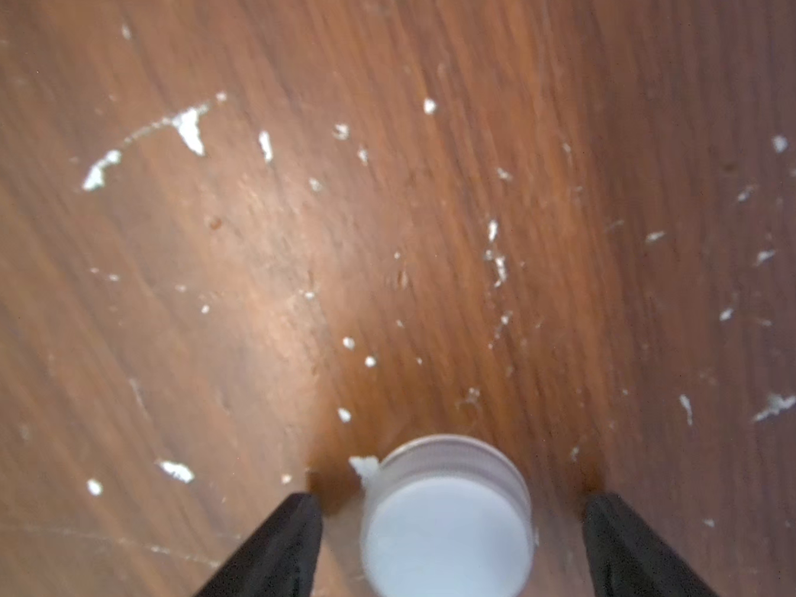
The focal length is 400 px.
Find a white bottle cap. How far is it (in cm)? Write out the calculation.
Pixel: (445, 529)
Edge pixels: (362, 529), (532, 529)
Span in pixels = 532 - 362 = 170 px
Physical span ≈ 3.8 cm
Distance = focal length · physical span / span in pixels = 400 · 3.8 / 170 = 8.9 cm
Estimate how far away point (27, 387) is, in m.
0.09
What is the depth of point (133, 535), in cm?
10.1
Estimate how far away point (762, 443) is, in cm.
9.6
